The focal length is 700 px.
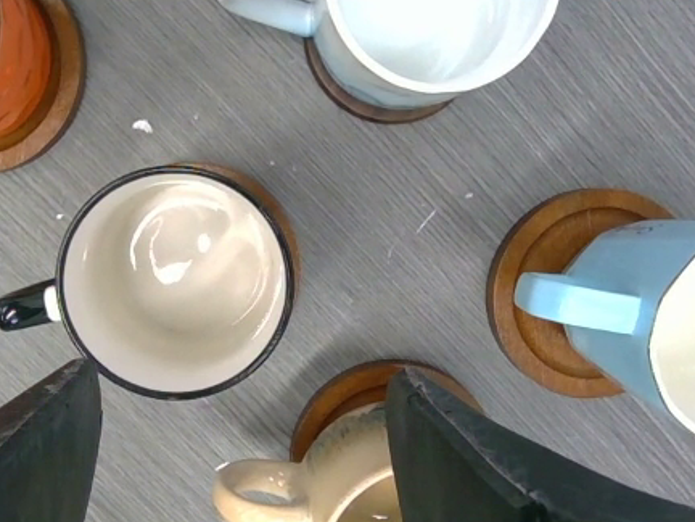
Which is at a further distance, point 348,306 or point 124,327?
point 348,306

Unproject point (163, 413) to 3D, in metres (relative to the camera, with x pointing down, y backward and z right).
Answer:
(0.082, -0.363, -0.100)

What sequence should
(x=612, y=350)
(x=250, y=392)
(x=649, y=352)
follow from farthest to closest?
(x=250, y=392), (x=612, y=350), (x=649, y=352)

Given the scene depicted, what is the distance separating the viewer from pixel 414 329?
0.378 metres

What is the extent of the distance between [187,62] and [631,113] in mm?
229

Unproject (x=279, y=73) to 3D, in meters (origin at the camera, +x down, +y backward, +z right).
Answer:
(-0.094, -0.354, -0.036)

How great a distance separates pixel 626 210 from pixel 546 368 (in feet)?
0.295

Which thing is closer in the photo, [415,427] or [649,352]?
[415,427]

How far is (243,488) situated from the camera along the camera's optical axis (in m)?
0.320

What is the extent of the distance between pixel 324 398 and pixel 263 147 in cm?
13.4

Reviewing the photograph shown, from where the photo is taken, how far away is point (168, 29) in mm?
343

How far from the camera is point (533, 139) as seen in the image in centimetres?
37.6

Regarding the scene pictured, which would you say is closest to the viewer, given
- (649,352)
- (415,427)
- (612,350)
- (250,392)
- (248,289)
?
(415,427)

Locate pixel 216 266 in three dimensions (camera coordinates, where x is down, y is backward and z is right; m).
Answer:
(0.003, -0.341, -0.066)

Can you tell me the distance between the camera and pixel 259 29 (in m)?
0.350

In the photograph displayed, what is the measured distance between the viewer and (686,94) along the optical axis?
0.386 m

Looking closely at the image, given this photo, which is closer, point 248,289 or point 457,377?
point 248,289

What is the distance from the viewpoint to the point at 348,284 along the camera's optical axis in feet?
1.214

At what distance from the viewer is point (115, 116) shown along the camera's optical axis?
34.3cm

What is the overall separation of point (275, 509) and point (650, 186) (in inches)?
10.07

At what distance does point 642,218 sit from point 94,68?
288 mm

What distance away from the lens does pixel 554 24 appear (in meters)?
0.372

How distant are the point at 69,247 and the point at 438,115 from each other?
202 millimetres
